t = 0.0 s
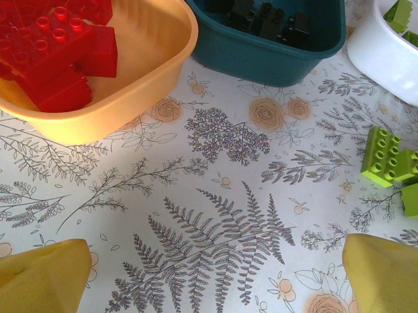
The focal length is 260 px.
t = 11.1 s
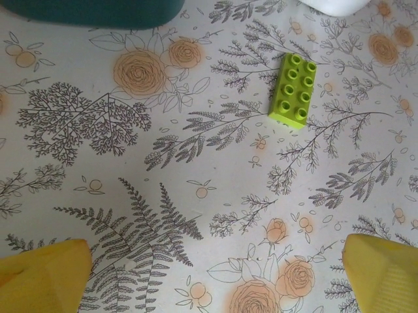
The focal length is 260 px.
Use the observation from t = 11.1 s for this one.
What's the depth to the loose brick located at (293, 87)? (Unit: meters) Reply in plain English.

0.218 m from the camera.

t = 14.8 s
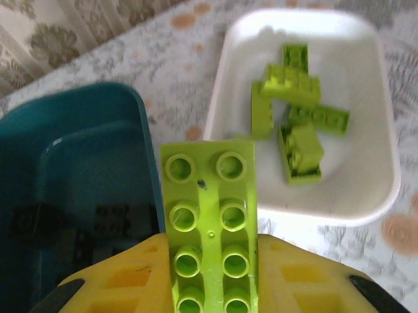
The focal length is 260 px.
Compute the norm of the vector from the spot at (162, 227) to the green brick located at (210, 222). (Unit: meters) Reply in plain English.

It's about 0.124 m.

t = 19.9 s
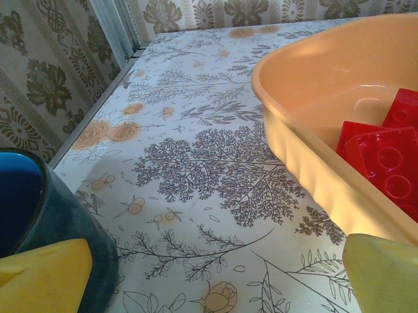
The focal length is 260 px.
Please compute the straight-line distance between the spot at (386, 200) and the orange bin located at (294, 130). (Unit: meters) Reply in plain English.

Straight line: 0.055 m.

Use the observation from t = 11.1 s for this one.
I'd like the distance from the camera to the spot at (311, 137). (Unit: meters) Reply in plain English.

0.224 m or so.

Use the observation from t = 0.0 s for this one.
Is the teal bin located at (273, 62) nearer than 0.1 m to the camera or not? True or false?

False.

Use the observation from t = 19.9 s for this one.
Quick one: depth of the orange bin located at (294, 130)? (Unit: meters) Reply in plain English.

I'd estimate 0.138 m.

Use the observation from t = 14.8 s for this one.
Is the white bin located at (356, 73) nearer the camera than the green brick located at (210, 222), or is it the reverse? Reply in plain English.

Looks like the green brick.

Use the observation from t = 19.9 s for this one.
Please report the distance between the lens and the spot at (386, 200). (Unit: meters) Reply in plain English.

Around 0.100 m.

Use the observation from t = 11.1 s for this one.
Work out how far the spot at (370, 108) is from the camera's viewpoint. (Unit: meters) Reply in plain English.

0.251 m from the camera.

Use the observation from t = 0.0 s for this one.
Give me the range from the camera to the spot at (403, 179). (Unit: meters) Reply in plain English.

0.268 m or so.

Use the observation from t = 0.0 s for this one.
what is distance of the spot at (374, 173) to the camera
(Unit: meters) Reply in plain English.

Its depth is about 0.260 m.

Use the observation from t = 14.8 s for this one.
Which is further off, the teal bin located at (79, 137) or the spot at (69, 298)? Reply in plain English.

I'd go with the teal bin located at (79, 137).

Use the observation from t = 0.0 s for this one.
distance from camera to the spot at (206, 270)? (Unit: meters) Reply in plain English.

Its depth is about 0.200 m.

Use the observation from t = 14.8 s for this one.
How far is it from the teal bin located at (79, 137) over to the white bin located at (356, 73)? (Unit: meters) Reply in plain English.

I'd say 0.343 m.

